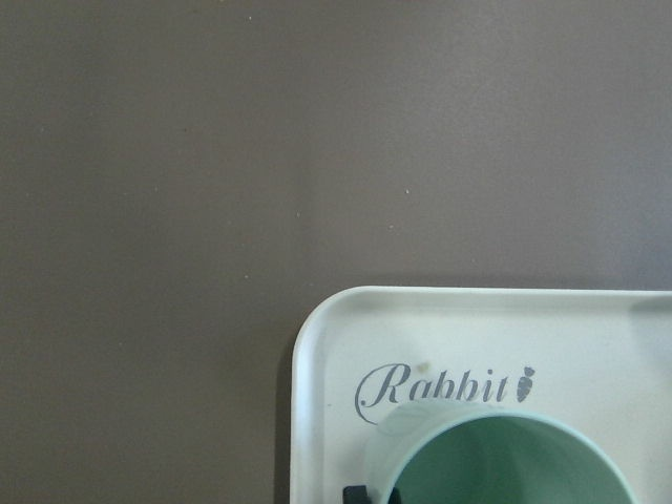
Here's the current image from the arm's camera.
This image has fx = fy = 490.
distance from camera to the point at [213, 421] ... 22.0 centimeters
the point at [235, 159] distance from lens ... 24.0 centimeters
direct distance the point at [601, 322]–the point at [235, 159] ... 20.1 centimeters
